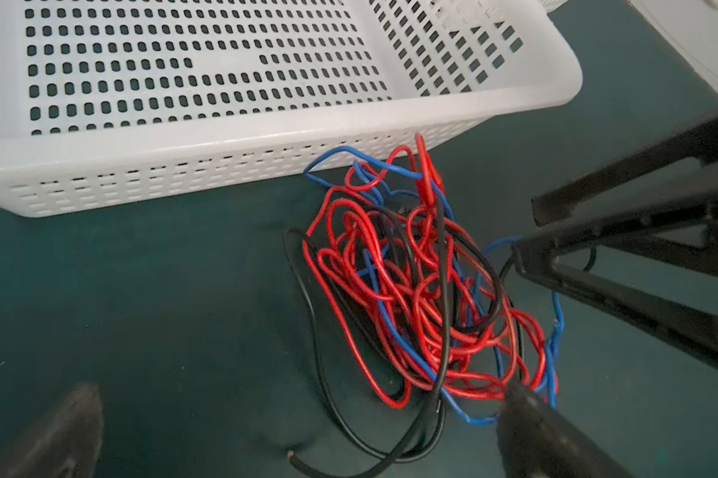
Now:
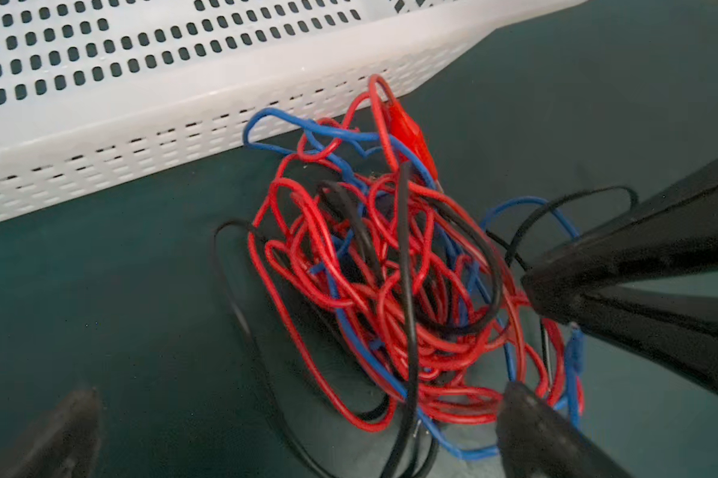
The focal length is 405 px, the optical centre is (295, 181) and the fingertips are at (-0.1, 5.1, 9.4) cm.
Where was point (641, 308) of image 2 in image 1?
[606, 280]
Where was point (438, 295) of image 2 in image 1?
[453, 301]
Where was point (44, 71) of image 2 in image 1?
[141, 92]
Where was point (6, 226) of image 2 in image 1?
[104, 211]
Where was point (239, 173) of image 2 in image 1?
[288, 197]
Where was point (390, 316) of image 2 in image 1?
[422, 309]
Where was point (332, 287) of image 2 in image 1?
[376, 286]
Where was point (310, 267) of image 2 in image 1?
[357, 269]
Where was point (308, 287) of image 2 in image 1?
[357, 284]
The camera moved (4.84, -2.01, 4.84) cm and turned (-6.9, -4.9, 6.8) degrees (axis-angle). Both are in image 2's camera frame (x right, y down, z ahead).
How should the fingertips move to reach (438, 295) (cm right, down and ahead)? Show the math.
Same point in image 1: (453, 301)
Lens distortion: small
With the camera's turn undone = (453, 301) rotated by (6.9, 4.9, -6.8) degrees = (500, 232)
Disparity in y = 232 - 295 = -63 px
Pixels from centre = 232 - 181 = 51 px
Depth = (focal length * move down - pixels from centre * move ahead) / disparity = (405 * (-2.01) - 51 * 4.84) / (-63) = (-814.05 - 246.84) / (-63) = -1060.89 / (-63) = 16.8 cm
Right of the camera ≈ 5.9 cm
Down from the camera ≈ 4.5 cm
Offset = (right, down, depth) - fingertips = (5.9, 4.5, 16.8) - (-0.1, 5.1, 9.4) = (6.0, -0.6, 7.4) cm
Between the fingers? no
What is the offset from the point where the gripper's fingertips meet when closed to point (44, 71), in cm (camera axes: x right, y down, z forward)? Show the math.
Same point in image 1: (141, 92)
Lens distortion: small
With the camera's turn undone = (141, 92) rotated by (6.9, 4.9, -6.8) degrees = (163, 60)
Disparity in x = 163 - 44 = 119 px
Pixels from centre = 163 - 295 = -132 px
Depth = (focal length * move right - pixels from centre * move ahead) / disparity = (405 * 4.84 - (-132) * 4.84) / 119 = (1960.2 - (-638.88)) / 119 = 2599.08 / 119 = 21.8 cm
Right of the camera ≈ -13.5 cm
Down from the camera ≈ -5.5 cm
Offset = (right, down, depth) - fingertips = (-13.5, -5.5, 21.8) - (-0.1, 5.1, 9.4) = (-13.4, -10.6, 12.4) cm
Between the fingers? no
